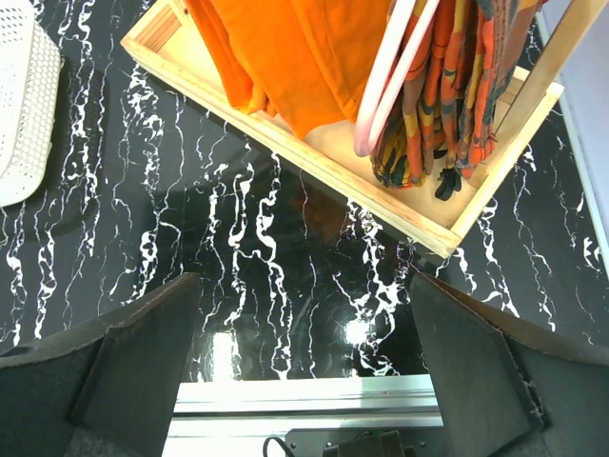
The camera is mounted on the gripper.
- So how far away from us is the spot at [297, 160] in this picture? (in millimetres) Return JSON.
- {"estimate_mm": 491}
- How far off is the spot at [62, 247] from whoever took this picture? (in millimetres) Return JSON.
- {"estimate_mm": 542}
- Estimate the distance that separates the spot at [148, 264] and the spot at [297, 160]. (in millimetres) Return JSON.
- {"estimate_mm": 248}
